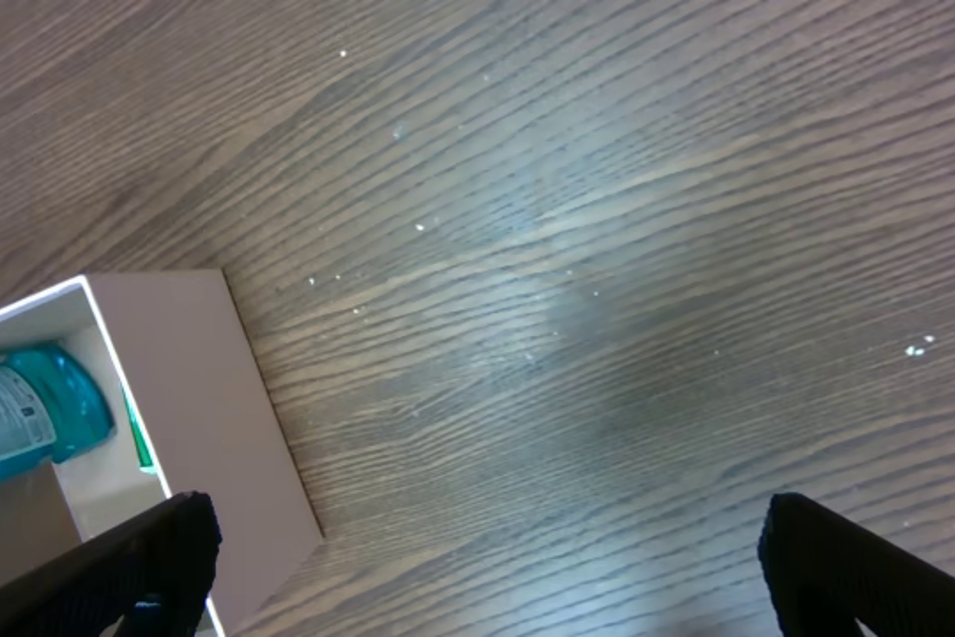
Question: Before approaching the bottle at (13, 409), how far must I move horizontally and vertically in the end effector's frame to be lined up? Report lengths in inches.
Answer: Left 10.9 inches; down 4.6 inches

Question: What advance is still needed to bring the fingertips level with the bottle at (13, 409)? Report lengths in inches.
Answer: 8.2 inches

